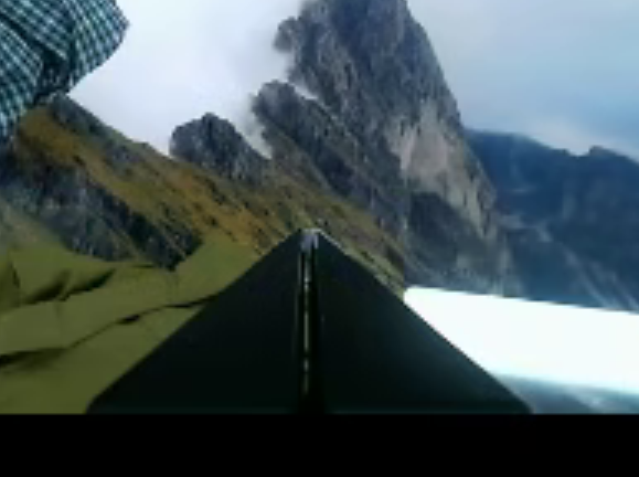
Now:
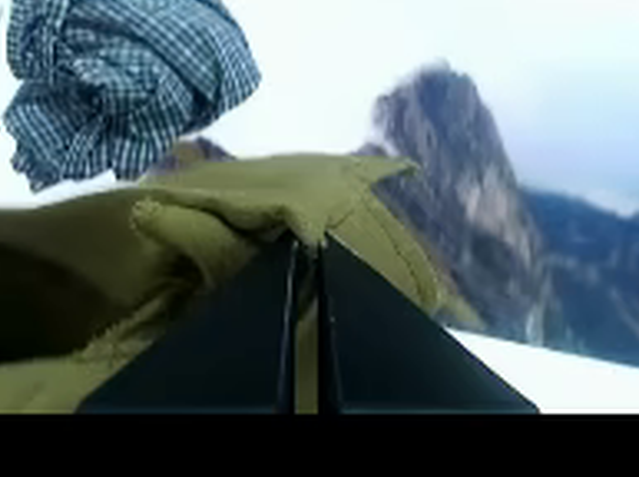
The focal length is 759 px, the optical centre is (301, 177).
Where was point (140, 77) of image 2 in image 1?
out of view
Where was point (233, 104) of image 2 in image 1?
[94, 62]
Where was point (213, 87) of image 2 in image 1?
[65, 43]
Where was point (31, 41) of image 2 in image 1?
out of view
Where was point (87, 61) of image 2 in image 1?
out of view
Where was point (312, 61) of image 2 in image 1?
[188, 3]
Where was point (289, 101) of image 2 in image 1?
[162, 52]
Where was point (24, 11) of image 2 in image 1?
out of view
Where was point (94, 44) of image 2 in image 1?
out of view
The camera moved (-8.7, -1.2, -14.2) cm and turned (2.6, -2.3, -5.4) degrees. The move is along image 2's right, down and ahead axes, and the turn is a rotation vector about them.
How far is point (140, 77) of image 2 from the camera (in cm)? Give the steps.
Same point in image 1: out of view, so can't triangulate
Estimated depth ≈ 87.6 cm
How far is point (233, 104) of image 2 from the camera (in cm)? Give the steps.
Same point in image 1: (94, 62)
Lens distortion: small
With the camera's turn undone = (94, 62) rotated by (-2.6, 2.3, 5.4) degrees = (137, 81)
Shift in x = 137 - 233 = -96 px
Pixels from centre = 137 - 301 = -164 px
Depth = (focal length × move right - pixels from centre × move ahead) / shift = (759 × (-8.7) - (-164) × (-14.2)) / (-96) = (-6603.3 - 2328.8) / (-96) = -8932.1 / (-96) = 93.0 cm
